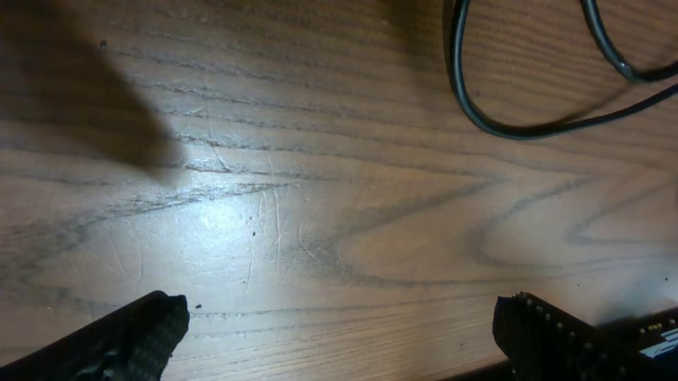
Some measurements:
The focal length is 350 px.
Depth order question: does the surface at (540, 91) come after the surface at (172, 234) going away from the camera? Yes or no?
yes

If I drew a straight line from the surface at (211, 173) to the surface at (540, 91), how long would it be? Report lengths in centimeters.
14.9cm

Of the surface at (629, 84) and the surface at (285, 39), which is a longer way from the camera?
the surface at (629, 84)

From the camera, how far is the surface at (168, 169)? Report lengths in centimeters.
11.5cm

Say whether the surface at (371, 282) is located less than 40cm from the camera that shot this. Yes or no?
yes

